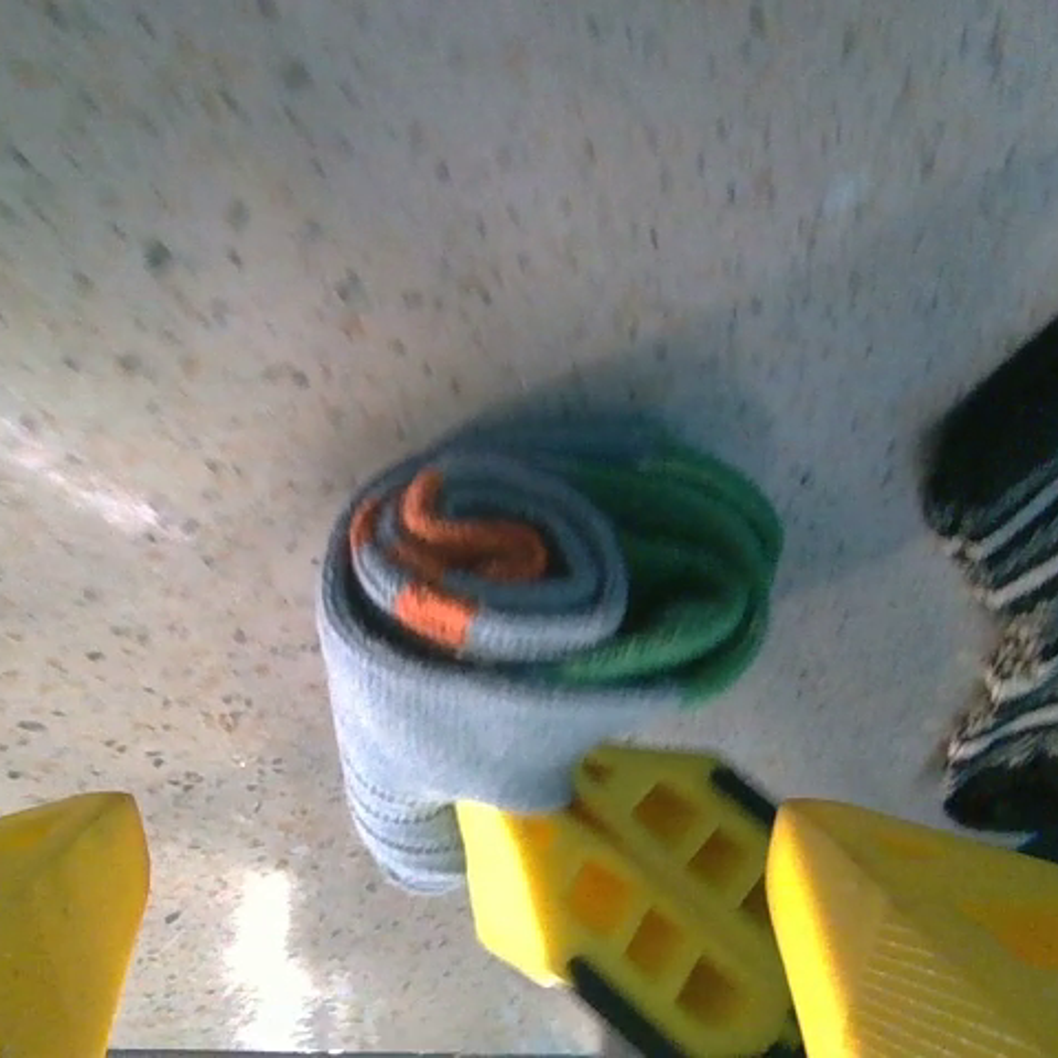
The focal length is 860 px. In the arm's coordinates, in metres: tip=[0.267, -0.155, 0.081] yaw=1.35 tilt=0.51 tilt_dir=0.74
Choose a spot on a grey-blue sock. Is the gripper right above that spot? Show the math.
Grey-blue sock: pixel (510, 640)
Where the gripper would land: (273, 465)
Offset right in the image ≈ 0.022 m
Offset up in the image ≈ -0.007 m
Image right, in the arm's axes = (cos(yaw), sin(yaw)) = (cos(1.35), sin(1.35)) = (0.219, 0.976)
Image up, in the arm's axes = (-sin(yaw), cos(yaw)) = (-0.976, 0.219)
Move = offset right * image right + offset up * image up = 0.022 * (0.219, 0.976) + (-0.007) * (-0.976, 0.219) = (0.012, 0.020) m
Target = tip + move = (0.267, -0.155) + (0.012, 0.020) = (0.279, -0.135) m
Length of the move = sqrt(0.012^2 + 0.020^2) = 0.023 m
Lined up (within 0.02 m)? 0.023 >= 0.02, so no
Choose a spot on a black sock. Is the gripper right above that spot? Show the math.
Black sock: pixel (1050, 552)
Where the gripper would land: (273, 465)
Offset right in the image ≈ 0.230 m
Offset up in the image ≈ -0.102 m
Image right, in the arm's axes = (cos(yaw), sin(yaw)) = (cos(1.35), sin(1.35)) = (0.219, 0.976)
Image up, in the arm's axes = (-sin(yaw), cos(yaw)) = (-0.976, 0.219)
Move = offset right * image right + offset up * image up = 0.230 * (0.219, 0.976) + (-0.102) * (-0.976, 0.219) = (0.150, 0.202) m
Target = tip + move = (0.267, -0.155) + (0.150, 0.202) = (0.417, 0.047) m
Length of the move = sqrt(0.150^2 + 0.202^2) = 0.252 m
Lined up (within 0.02 m)? 0.252 >= 0.02, so no
